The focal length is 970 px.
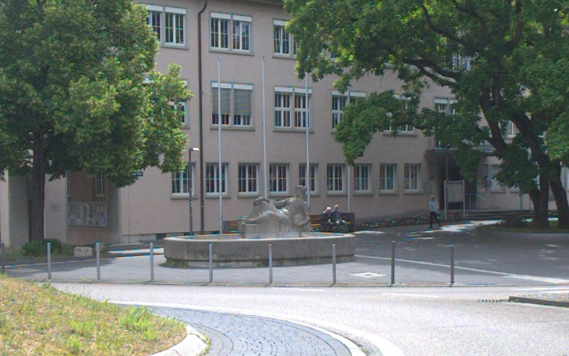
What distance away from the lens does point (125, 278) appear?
2576cm

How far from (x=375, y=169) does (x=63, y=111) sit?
2504 cm

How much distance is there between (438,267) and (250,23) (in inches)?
956

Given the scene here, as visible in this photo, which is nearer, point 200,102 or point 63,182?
point 63,182

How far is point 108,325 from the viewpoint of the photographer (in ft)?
36.5

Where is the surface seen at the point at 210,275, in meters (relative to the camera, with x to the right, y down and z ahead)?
(-1.99, 2.50, 25.91)

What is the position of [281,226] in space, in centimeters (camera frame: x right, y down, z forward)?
(-11, 155, 3228)

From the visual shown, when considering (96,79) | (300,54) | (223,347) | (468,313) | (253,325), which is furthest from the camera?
(300,54)

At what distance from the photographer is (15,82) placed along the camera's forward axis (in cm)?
3240

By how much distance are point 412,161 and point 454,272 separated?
105 ft

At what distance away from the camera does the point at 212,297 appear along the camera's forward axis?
67.5 ft

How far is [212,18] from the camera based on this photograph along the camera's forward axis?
47.8 m

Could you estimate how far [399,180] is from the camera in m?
55.2

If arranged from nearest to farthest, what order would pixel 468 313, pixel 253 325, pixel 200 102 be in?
pixel 253 325
pixel 468 313
pixel 200 102

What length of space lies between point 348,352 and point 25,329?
12.6 feet

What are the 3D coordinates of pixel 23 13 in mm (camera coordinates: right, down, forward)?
(-9121, -5471, 34386)

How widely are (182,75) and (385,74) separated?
971 cm

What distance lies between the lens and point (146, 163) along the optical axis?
37.4 metres

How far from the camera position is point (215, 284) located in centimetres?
2417

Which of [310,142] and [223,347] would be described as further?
[310,142]

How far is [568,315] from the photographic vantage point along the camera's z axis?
16.1m

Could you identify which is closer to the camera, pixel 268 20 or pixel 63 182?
pixel 63 182

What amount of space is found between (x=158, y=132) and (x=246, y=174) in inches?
438
